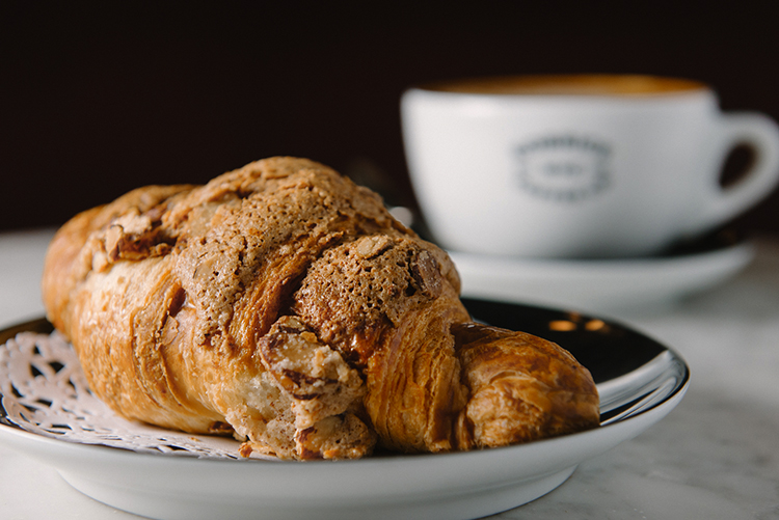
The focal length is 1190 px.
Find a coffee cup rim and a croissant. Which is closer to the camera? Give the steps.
Coffee cup rim: at (565, 80), depth ≈ 47.6 cm
Croissant: at (295, 323), depth ≈ 26.9 cm
Depths: 26.9 < 47.6
Closer: croissant
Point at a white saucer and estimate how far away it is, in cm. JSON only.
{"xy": [600, 279], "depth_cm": 38.0}
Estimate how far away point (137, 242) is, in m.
0.290
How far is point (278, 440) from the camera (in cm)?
27.1
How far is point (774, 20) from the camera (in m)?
0.582
